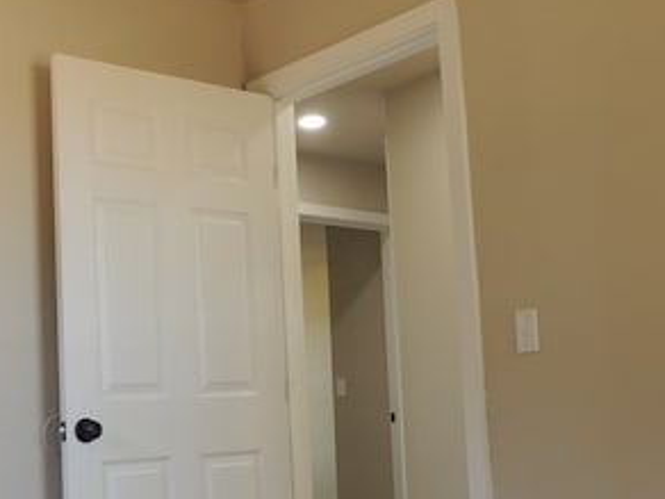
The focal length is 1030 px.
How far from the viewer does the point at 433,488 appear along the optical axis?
186 inches

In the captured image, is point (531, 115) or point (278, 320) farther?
point (278, 320)

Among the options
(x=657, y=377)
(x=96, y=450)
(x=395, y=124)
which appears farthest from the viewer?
(x=395, y=124)

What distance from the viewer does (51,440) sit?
3208 millimetres

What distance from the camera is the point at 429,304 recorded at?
477 centimetres

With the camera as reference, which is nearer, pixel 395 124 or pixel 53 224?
pixel 53 224

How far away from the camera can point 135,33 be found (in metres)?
3.68

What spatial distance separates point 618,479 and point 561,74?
3.64 ft

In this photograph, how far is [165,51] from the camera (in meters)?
3.77

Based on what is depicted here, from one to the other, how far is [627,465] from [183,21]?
226 cm

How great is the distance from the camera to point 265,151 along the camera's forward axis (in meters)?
3.76

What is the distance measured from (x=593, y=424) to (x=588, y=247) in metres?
0.47

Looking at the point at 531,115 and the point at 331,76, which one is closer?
the point at 531,115

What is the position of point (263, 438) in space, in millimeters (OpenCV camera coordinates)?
(-243, 660, 3545)

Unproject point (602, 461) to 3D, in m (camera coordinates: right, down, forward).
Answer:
(0.71, 0.56, 2.69)

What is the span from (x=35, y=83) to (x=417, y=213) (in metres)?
2.02

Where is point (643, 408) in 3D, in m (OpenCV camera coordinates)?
(0.79, 0.41, 2.62)

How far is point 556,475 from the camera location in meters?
2.78

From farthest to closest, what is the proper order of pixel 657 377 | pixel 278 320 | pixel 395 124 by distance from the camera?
pixel 395 124 → pixel 278 320 → pixel 657 377

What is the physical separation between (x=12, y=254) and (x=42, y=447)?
2.03ft

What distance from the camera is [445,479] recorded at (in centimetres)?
469

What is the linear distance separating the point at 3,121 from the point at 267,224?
97 cm

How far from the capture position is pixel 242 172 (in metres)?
3.68
